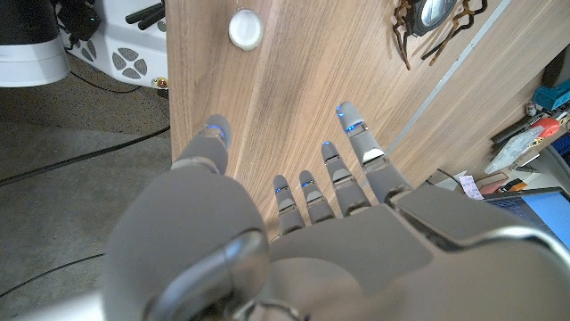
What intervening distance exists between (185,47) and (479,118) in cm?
66.8

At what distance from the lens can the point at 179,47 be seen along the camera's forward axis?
0.233m

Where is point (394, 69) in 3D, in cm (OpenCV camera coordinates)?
(18.4, -15.7, 33.6)

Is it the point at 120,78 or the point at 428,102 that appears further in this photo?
the point at 120,78

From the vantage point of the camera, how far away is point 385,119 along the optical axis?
0.411 m

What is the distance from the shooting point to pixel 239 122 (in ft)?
1.050

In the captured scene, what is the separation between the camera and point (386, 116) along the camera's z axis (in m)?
0.404

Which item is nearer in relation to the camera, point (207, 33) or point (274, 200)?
point (207, 33)

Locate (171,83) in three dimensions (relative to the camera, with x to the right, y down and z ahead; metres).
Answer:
(-0.148, -0.103, 0.255)

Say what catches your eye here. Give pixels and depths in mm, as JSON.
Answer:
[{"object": "cap", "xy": [246, 28], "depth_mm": 227}, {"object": "dark brown claw-shaped hair clip", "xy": [434, 24], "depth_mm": 281}]

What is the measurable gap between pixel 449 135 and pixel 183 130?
2.045 feet

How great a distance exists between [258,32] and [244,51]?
0.030 metres

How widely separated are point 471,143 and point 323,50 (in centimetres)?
71.4

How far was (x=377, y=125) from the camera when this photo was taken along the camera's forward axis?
0.415m

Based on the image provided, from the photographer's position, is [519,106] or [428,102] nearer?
[428,102]

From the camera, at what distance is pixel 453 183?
32.41 inches

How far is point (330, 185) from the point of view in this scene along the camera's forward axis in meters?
0.514

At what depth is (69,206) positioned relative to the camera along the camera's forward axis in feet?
2.690
